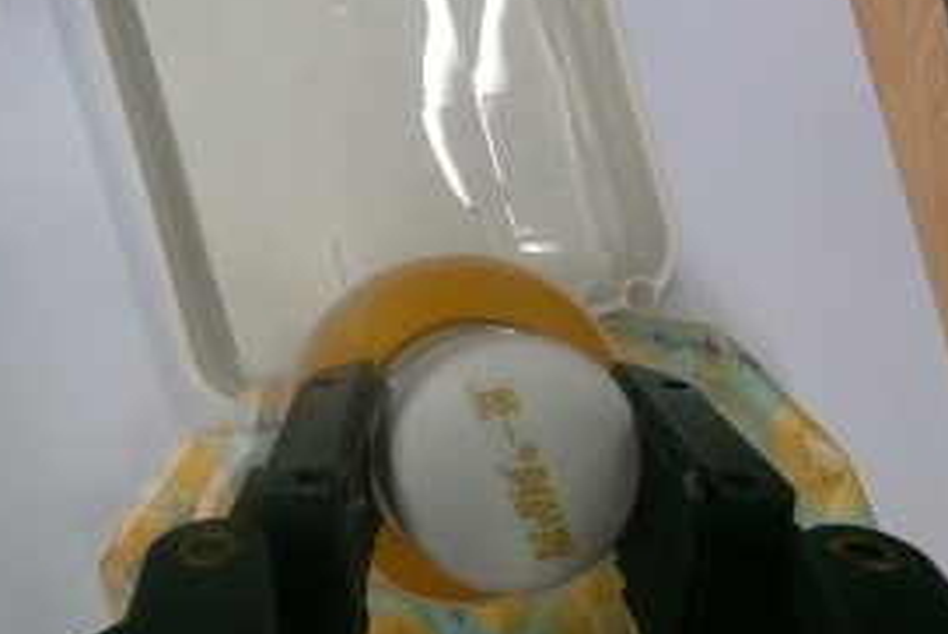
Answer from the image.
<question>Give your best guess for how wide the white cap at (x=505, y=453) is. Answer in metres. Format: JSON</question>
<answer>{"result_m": 0.032}</answer>
